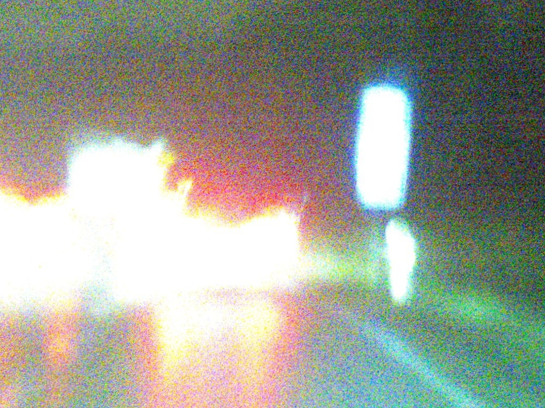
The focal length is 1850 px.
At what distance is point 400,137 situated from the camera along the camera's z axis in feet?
108

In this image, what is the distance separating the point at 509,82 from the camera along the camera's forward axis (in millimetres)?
32813

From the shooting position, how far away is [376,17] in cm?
3288

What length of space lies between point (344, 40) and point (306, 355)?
5612 mm

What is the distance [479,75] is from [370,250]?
3.64 metres

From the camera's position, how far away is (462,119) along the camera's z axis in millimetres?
32642

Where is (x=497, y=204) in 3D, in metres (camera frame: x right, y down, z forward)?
(3.99, 0.00, 32.85)

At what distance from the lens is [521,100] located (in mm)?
32759

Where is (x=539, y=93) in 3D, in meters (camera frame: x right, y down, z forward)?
(4.69, -1.93, 32.55)

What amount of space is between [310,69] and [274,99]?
820 mm

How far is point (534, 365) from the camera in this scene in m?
16.6

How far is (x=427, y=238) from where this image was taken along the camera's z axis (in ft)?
96.9

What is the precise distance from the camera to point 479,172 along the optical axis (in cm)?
3268

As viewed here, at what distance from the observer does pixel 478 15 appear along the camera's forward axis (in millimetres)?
32732

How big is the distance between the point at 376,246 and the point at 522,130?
10.8 feet

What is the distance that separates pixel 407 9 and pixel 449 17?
2.45 feet

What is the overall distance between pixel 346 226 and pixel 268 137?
210cm

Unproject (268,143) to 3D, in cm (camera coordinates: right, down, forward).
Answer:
(-6, -107, 3300)
